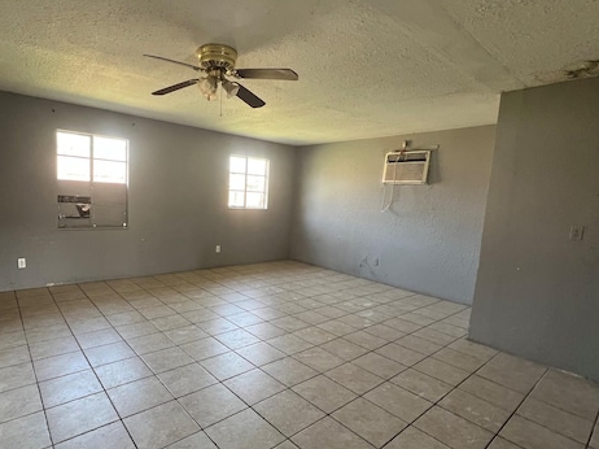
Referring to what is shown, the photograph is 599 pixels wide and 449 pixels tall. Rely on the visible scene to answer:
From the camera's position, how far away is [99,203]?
4.02 metres

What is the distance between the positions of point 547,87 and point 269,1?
2430 mm

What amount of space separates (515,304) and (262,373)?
2293mm

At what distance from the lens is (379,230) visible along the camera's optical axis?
5354mm

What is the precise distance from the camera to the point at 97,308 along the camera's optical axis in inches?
126

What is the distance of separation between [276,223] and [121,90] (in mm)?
3789

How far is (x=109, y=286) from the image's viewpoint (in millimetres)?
3966

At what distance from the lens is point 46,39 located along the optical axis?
2083 millimetres

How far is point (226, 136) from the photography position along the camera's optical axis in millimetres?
5367

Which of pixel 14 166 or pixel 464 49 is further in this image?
pixel 14 166

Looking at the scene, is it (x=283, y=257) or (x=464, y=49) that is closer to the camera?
(x=464, y=49)

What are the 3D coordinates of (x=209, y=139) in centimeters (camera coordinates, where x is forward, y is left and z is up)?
(515, 147, 134)

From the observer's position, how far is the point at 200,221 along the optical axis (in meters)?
5.17

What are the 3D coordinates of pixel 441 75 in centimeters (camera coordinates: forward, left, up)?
(277, -106, 114)

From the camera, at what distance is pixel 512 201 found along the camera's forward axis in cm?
316

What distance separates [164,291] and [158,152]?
6.51 ft

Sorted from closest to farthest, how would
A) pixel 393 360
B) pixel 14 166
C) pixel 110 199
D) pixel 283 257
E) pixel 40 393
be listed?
pixel 40 393
pixel 393 360
pixel 14 166
pixel 110 199
pixel 283 257

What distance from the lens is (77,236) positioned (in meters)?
3.89

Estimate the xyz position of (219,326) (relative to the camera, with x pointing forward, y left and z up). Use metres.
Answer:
(3.08, 0.78, -0.98)

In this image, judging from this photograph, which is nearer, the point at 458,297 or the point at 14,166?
the point at 14,166

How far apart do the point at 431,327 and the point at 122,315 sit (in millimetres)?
3142

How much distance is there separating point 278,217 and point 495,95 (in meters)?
3.98

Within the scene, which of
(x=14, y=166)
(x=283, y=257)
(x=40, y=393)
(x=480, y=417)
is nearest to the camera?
(x=40, y=393)
